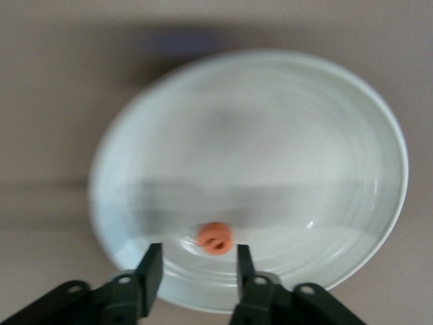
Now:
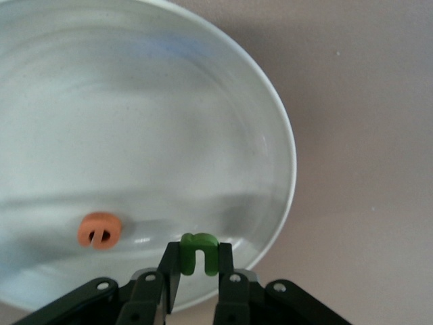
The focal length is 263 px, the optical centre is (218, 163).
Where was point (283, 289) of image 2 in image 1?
on the gripper
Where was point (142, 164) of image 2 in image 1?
[263, 183]
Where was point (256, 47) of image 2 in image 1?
[382, 92]
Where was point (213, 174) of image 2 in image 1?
[320, 196]
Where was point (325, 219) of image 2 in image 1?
[406, 245]
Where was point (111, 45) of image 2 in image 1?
[270, 87]
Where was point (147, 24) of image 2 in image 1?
[308, 74]
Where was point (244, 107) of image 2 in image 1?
[365, 145]
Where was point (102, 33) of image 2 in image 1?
[267, 78]
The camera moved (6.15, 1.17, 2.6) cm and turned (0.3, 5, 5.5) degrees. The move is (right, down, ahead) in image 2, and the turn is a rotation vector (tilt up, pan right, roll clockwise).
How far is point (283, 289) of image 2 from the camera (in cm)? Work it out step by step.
In image 1: it moves with the camera, so can't triangulate
Depth by eye ≈ 10.7 cm
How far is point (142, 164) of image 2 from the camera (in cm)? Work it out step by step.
In image 1: (263, 183)
Lens distortion: small
With the camera's turn undone = (263, 183) rotated by (-0.3, -5, -5.5) degrees = (241, 181)
Shift in x = 241 − 142 = 99 px
Pixels from centre = 241 − 218 = 23 px
Depth = (focal length × move right − pixels from centre × move ahead) ÷ shift = (263 × 6.15 − 23 × 2.6) ÷ 99 = (1617.45 − 59.8) ÷ 99 = 1557.65 ÷ 99 = 15.7 cm
